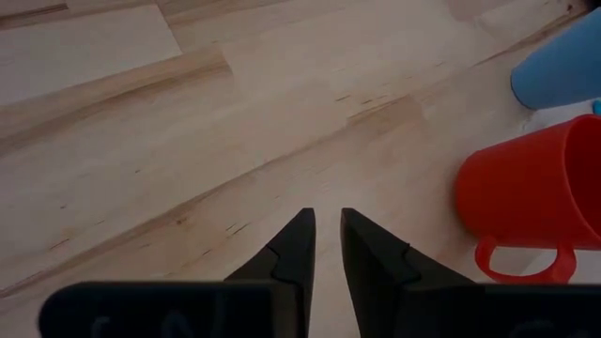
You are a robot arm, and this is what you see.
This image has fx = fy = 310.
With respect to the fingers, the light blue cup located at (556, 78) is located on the right.
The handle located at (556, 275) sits 6 inches from the gripper's fingertips.
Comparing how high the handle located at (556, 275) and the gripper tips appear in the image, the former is lower.
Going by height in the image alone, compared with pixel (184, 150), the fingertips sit lower.
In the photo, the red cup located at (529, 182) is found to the right of the gripper.
